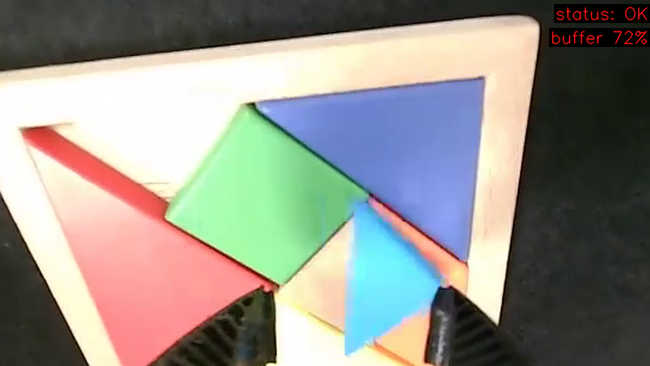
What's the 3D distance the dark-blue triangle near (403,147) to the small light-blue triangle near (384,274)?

34 millimeters

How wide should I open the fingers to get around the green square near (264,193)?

37 millimeters

